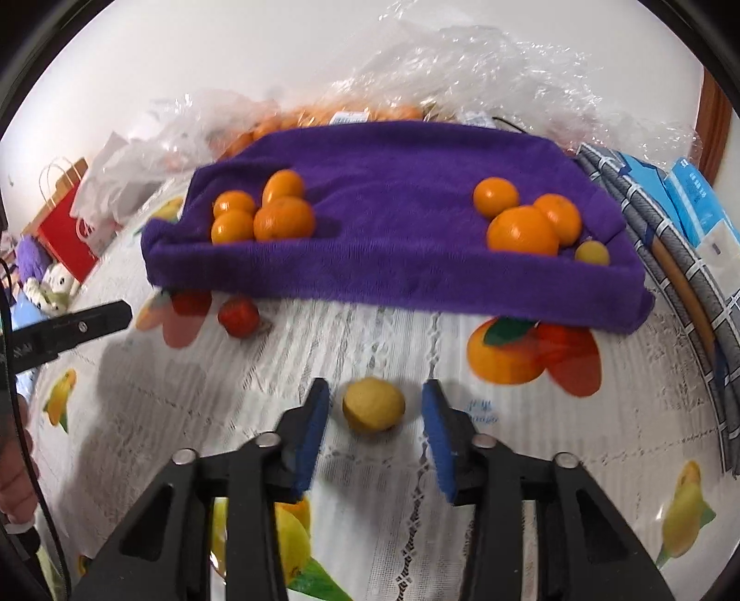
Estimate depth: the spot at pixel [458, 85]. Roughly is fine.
Close to 0.27 meters.

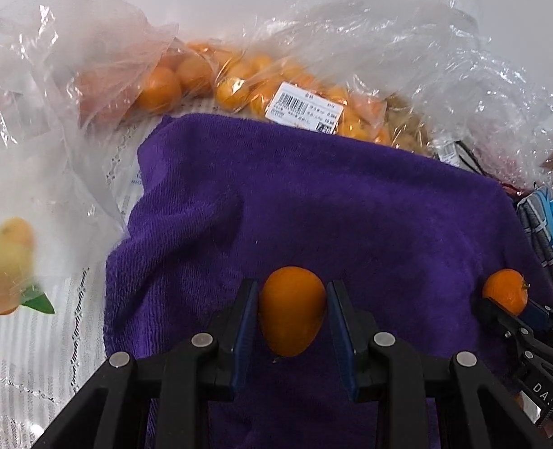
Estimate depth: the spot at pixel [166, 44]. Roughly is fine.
Close to 0.19 meters.

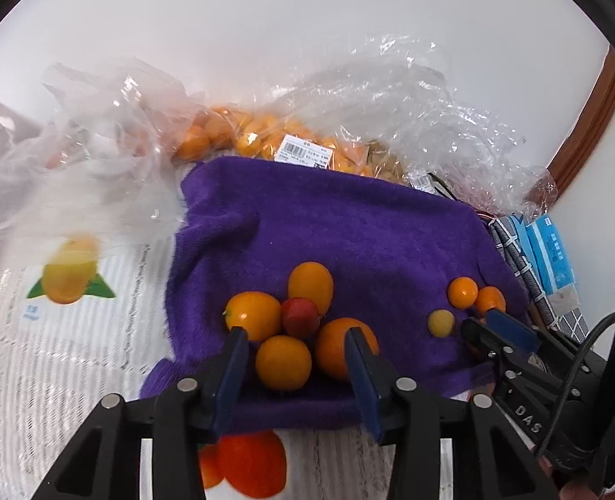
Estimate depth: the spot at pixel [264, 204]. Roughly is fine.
Close to 0.24 meters.

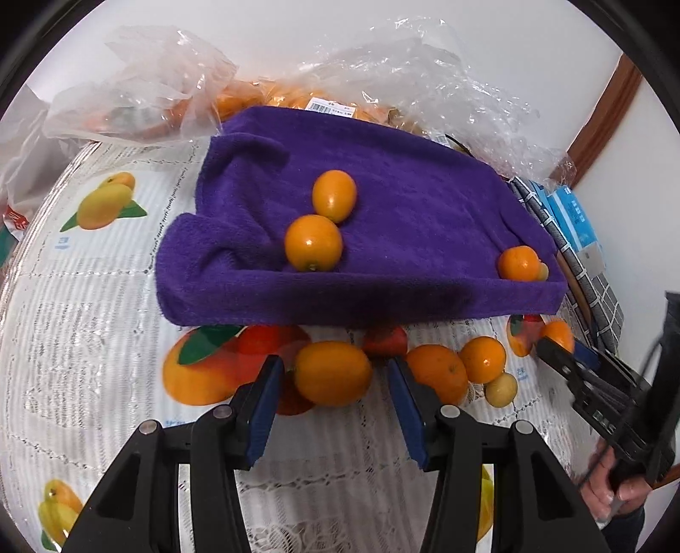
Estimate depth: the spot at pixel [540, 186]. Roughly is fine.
Close to 0.34 meters.

